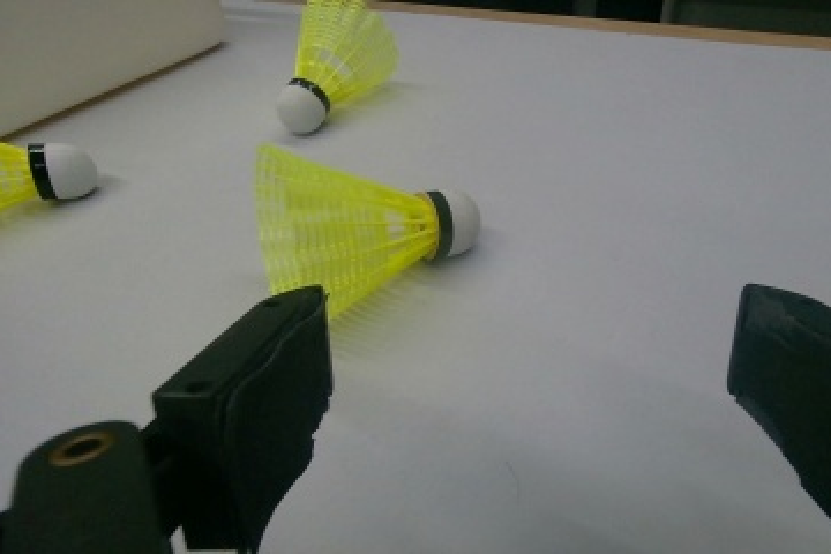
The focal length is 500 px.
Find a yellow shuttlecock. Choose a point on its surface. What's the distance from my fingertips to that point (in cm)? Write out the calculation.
Where the fingertips would meet: pixel (526, 305), depth ≈ 11.2 cm
Yellow shuttlecock: pixel (349, 229), depth ≈ 15.9 cm
Ahead = object depth - fingertip depth = 15.9 - 11.2 = 4.7 cm
Right of the fingertips ≈ -5.2 cm
Down from the fingertips ≈ -2.1 cm
Straight-line distance = sqrt(ahead^2 + right^2 + down^2) = sqrt(4.7^2 + (-5.2)^2 + (-2.1)^2) = 7.3 cm
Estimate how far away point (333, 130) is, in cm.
29.3
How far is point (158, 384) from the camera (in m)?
0.162
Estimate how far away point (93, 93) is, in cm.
33.5
